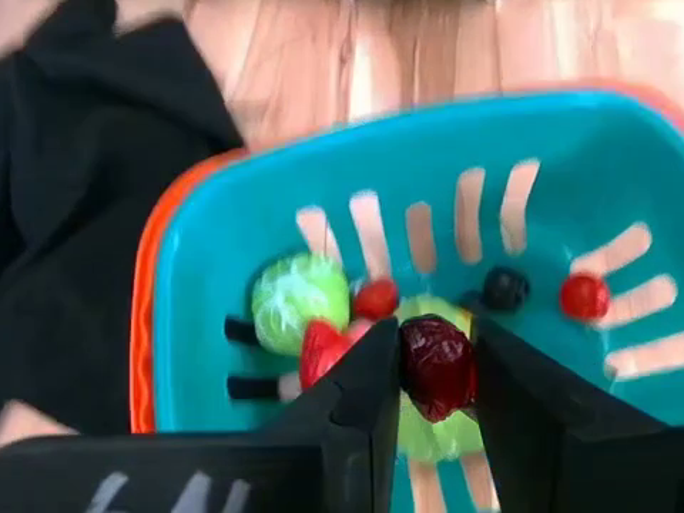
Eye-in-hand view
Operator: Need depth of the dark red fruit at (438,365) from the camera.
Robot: ~9 centimetres
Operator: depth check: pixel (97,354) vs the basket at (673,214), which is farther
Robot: Pixel (97,354)
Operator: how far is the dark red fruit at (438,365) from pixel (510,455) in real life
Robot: ~2 centimetres
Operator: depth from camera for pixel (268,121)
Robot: ~31 centimetres
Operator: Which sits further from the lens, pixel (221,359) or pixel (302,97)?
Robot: Pixel (302,97)
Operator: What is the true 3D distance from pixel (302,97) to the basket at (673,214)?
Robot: ~23 centimetres
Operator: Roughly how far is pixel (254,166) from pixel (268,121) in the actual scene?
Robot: ~14 centimetres
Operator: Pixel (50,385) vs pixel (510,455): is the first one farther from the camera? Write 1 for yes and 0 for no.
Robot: 1
